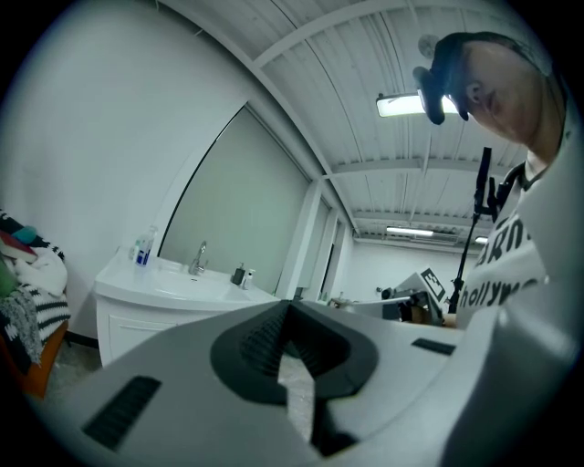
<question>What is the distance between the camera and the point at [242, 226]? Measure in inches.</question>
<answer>55.2 in</answer>
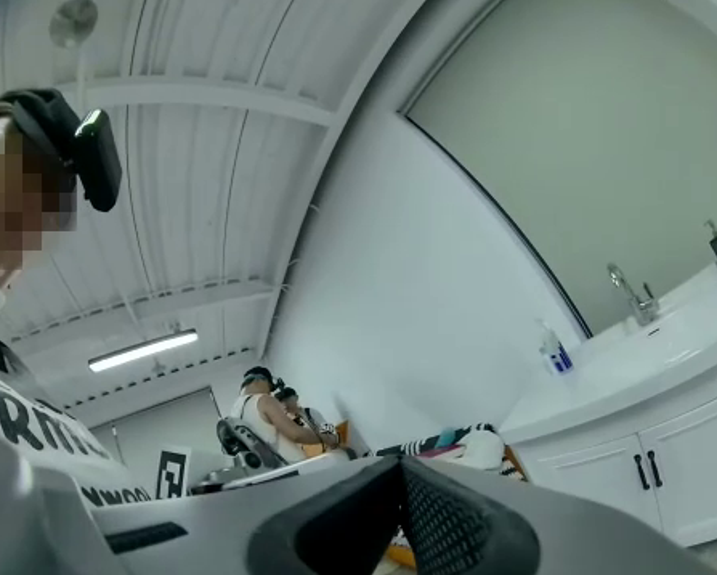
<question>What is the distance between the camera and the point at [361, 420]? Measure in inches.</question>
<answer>76.8 in</answer>
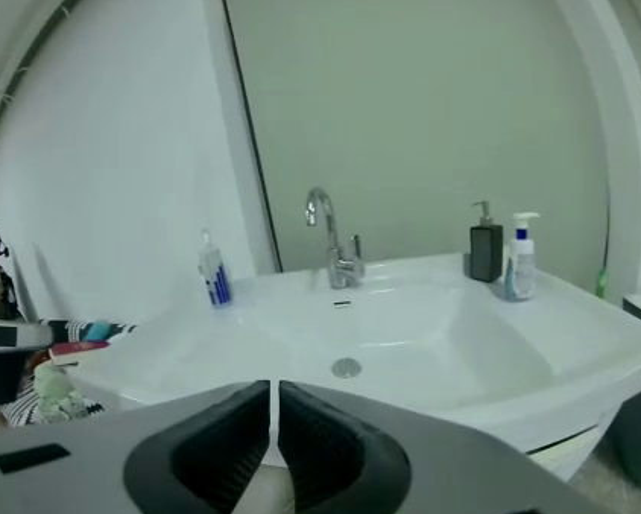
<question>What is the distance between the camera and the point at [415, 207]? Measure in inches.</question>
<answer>30.9 in</answer>
